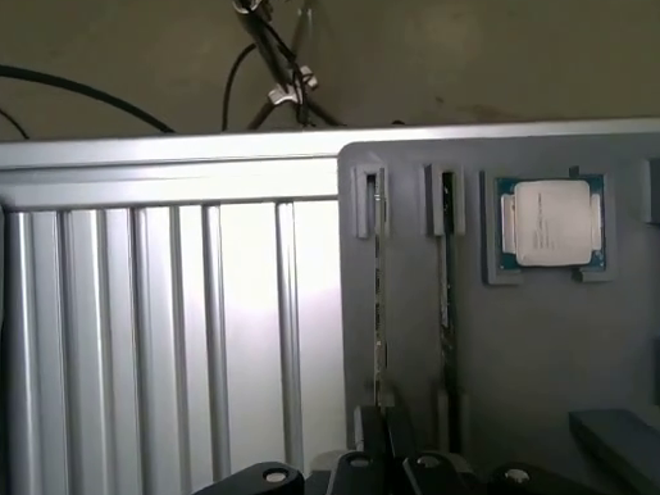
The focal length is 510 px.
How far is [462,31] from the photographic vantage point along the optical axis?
3.638 ft

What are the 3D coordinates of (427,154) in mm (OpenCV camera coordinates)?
(50, -48, 258)

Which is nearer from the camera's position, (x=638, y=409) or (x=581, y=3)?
(x=638, y=409)

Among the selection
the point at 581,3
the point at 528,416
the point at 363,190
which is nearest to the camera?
the point at 363,190

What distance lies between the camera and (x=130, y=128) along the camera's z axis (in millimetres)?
1128

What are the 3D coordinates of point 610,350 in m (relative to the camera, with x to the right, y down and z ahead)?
(0.146, 0.054, 0.259)

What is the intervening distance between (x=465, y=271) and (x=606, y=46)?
1112 mm

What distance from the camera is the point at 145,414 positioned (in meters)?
0.28

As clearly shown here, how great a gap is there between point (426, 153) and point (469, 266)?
0.06 m

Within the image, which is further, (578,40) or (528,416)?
(578,40)

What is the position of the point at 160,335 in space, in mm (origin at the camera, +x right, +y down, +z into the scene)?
(-91, 47, 275)

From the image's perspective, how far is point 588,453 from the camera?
0.26 meters

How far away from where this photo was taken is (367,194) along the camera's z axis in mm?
243

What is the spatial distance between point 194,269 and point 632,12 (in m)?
1.25

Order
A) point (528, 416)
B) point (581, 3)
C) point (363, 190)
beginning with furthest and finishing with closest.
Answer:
point (581, 3), point (528, 416), point (363, 190)

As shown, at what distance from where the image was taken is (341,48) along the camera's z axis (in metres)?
1.11

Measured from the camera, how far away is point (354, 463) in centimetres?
11.0

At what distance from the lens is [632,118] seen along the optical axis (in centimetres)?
26.1

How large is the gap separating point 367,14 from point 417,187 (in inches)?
38.81

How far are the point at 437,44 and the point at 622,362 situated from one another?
1000 millimetres

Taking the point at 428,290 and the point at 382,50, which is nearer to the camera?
the point at 428,290

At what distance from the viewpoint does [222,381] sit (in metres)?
0.28

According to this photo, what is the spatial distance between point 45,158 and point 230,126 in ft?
2.88
